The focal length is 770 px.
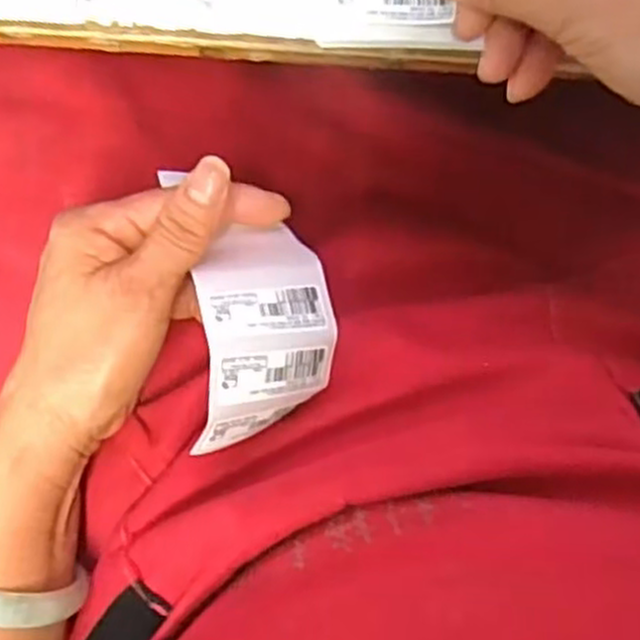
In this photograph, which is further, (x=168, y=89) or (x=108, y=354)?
(x=168, y=89)

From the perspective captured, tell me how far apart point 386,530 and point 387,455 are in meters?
0.025

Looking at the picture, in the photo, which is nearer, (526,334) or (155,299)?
(155,299)

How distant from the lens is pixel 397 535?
26.0cm

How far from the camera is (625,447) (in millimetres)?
264

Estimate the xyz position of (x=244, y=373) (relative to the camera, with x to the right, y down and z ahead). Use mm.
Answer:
(-27, 19, 285)

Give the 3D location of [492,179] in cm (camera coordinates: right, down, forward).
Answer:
(9.4, -7.7, 41.5)

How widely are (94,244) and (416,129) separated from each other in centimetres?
21.2

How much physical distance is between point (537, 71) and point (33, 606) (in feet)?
0.877

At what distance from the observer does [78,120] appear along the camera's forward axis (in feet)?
1.197

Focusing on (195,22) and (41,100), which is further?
(41,100)

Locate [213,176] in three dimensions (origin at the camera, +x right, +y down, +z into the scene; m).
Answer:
(-0.040, -0.054, 0.289)

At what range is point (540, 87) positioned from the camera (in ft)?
0.903

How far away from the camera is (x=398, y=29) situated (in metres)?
0.281

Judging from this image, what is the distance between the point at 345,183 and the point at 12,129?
0.551 ft

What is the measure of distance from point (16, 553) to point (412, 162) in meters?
0.272

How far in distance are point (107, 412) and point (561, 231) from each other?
240 millimetres

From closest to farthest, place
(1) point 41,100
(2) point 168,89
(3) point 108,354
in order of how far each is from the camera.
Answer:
1. (3) point 108,354
2. (1) point 41,100
3. (2) point 168,89

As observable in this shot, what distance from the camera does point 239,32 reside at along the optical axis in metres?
0.301

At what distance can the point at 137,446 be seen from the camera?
335 mm

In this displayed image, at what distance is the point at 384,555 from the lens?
0.838 feet

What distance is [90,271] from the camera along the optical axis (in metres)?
0.290

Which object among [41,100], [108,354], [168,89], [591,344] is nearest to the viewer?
[108,354]
